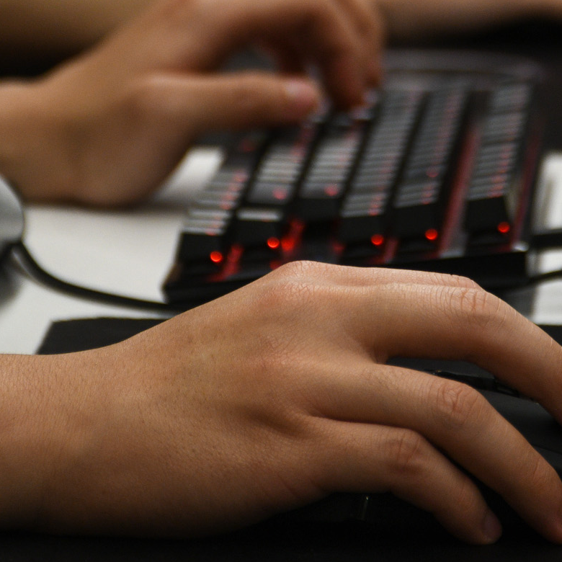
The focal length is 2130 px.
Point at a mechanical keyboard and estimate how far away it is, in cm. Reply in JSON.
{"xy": [380, 181], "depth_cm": 80.0}
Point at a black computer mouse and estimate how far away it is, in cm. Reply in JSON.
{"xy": [560, 448], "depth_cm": 63.7}
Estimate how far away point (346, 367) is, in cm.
63.5
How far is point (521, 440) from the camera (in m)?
0.63
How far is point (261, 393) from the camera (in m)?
0.64
